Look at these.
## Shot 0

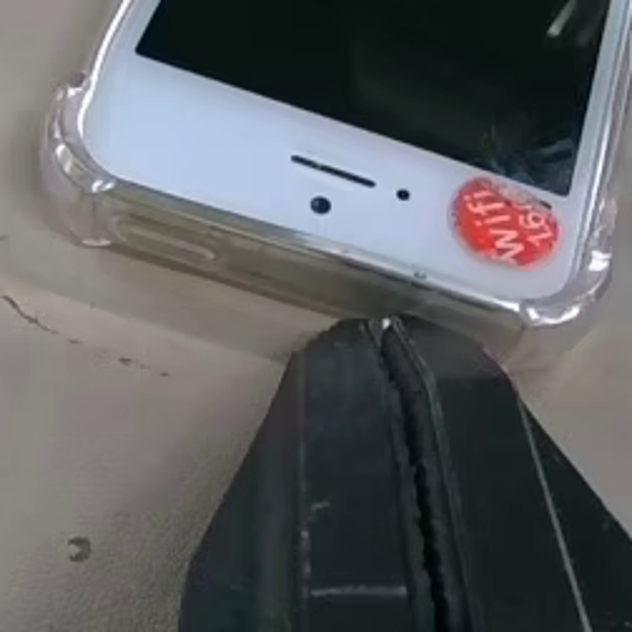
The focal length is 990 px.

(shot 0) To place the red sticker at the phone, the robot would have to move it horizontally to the left in the image.
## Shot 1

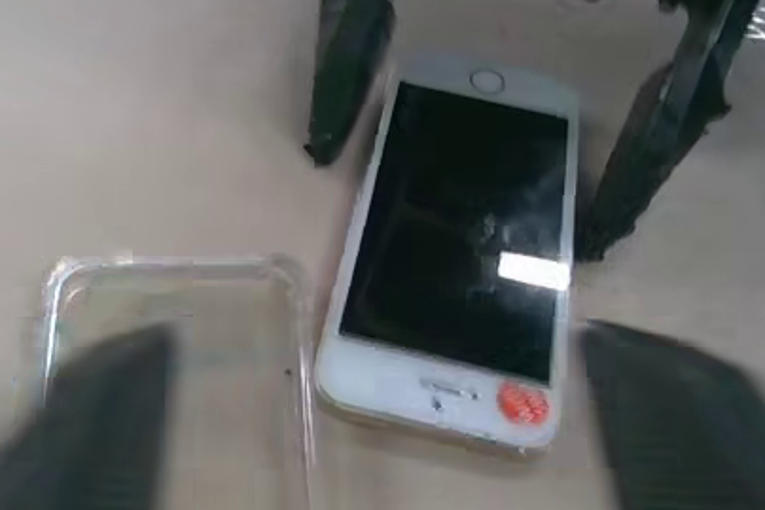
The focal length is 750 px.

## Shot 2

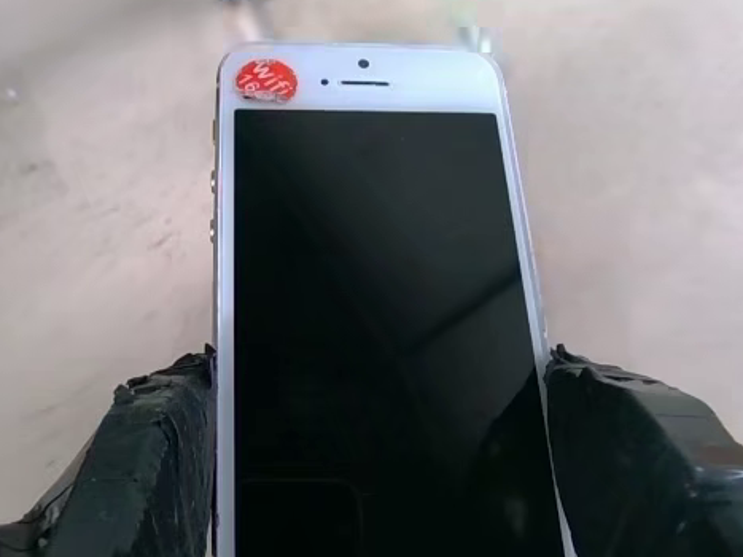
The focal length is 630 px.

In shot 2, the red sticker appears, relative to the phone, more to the left.
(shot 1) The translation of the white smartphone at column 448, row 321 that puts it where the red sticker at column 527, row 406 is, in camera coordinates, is 1.6 cm right, 1.9 cm down and 0.9 cm back.
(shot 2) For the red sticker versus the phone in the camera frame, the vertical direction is up.
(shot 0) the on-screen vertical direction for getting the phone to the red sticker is down
